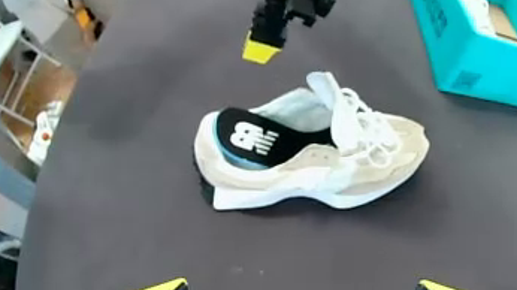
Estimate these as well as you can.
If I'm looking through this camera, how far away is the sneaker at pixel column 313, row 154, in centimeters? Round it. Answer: 30 cm.
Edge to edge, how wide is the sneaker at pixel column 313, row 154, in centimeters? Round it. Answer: 15 cm.
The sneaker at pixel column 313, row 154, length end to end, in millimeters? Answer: 244 mm.
